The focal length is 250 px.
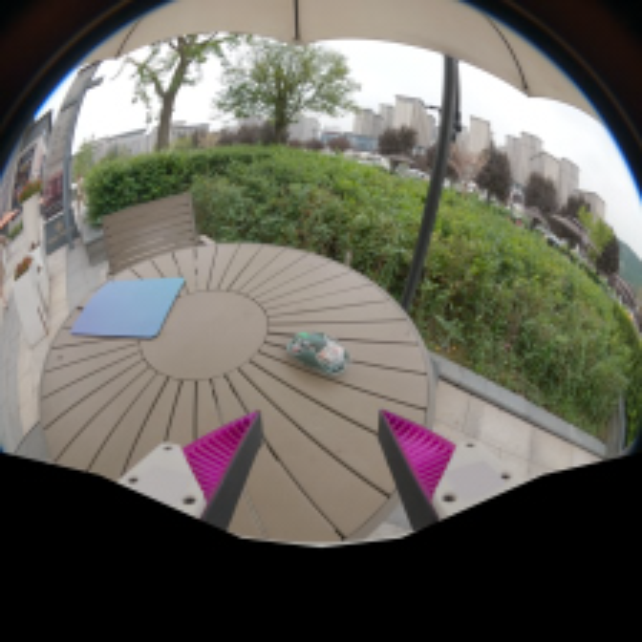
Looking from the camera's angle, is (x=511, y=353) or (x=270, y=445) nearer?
(x=270, y=445)

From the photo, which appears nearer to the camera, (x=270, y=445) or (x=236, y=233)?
(x=270, y=445)

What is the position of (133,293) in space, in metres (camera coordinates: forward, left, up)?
(0.451, 0.430, 0.060)

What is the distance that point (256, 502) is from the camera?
0.203m

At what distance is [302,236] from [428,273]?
1076 mm

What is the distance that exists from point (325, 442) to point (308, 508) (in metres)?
0.088

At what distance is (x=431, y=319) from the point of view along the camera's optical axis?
1.586m

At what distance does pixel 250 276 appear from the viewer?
567 mm

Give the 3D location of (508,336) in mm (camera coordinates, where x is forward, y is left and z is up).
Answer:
(1411, -1333, -119)

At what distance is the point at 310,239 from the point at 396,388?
182.1 cm

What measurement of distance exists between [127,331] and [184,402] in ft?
0.686

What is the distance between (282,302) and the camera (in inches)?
19.56

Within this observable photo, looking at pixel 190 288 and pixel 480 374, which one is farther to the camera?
pixel 480 374

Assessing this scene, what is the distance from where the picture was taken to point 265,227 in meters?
2.260

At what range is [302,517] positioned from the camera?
19.6 centimetres

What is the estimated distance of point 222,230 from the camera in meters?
2.344

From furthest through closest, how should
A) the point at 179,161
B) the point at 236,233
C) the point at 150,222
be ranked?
the point at 179,161
the point at 236,233
the point at 150,222

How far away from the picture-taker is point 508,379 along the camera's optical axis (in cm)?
138.6

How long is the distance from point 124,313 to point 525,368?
2.136 meters

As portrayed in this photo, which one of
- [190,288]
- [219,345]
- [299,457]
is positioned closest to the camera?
[299,457]

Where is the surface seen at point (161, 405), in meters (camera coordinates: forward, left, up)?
(0.274, 0.215, -0.116)

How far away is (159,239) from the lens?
94.7 cm

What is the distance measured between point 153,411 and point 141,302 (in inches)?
10.99
